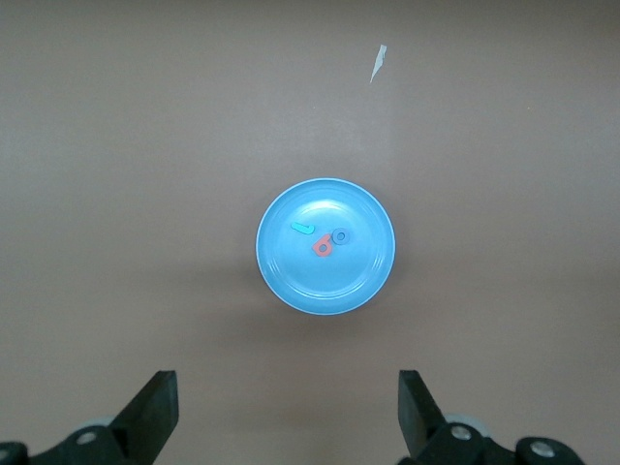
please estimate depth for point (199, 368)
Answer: Looks like 578 mm.
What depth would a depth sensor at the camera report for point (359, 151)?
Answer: 543 mm or so.
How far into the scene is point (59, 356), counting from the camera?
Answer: Its depth is about 572 mm.
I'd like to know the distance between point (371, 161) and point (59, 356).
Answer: 559 mm
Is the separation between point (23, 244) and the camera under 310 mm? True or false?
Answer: False.
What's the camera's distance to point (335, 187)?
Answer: Its depth is about 535 mm.
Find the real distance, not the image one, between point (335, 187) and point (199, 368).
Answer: Best guess: 347 mm.
